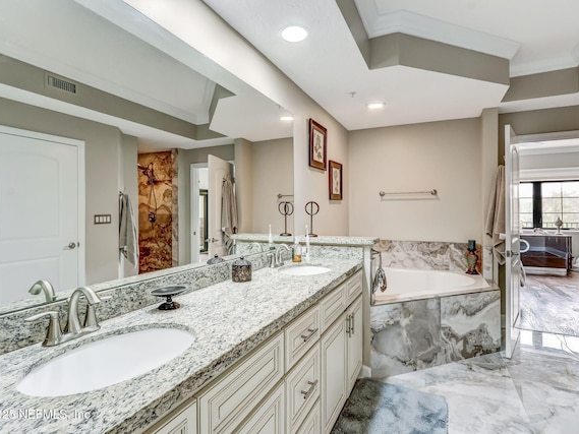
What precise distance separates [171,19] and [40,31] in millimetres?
573

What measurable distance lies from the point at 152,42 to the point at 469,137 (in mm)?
3215

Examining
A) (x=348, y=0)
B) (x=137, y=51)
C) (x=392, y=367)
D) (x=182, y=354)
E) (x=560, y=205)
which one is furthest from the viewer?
(x=560, y=205)

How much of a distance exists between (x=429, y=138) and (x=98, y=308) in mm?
3491

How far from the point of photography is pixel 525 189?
20.9 ft

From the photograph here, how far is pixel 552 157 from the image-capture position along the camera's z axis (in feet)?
19.4

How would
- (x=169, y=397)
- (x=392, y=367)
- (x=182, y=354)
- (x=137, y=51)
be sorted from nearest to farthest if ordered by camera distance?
(x=169, y=397), (x=182, y=354), (x=137, y=51), (x=392, y=367)

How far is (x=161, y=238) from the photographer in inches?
55.3

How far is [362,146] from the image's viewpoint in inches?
148

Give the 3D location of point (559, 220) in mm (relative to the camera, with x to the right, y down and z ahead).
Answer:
(5350, 60, 5855)

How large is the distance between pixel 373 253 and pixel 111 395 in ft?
6.41

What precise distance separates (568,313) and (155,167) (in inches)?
179

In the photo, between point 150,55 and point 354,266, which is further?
point 354,266

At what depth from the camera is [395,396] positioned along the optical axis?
2055 mm

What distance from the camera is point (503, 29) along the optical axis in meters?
2.15

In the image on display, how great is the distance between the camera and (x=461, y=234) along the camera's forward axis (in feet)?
10.9

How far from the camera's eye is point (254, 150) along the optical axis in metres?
2.02

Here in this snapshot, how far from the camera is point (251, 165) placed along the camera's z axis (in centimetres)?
201

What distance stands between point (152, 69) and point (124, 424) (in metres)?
1.30

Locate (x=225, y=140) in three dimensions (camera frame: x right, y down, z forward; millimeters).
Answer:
(-354, -426, 1734)

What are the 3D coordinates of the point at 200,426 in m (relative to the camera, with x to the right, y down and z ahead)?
(-0.21, 0.51, 0.76)

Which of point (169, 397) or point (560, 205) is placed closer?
point (169, 397)

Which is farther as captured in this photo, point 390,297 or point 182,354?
point 390,297
